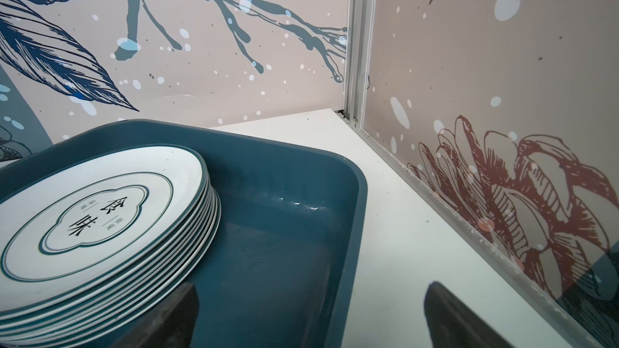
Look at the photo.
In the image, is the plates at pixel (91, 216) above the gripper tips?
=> yes
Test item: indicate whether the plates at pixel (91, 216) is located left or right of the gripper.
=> left
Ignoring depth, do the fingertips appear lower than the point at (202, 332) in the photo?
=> no
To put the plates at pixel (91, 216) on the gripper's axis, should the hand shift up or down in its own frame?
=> down
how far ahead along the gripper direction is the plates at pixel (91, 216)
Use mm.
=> 103
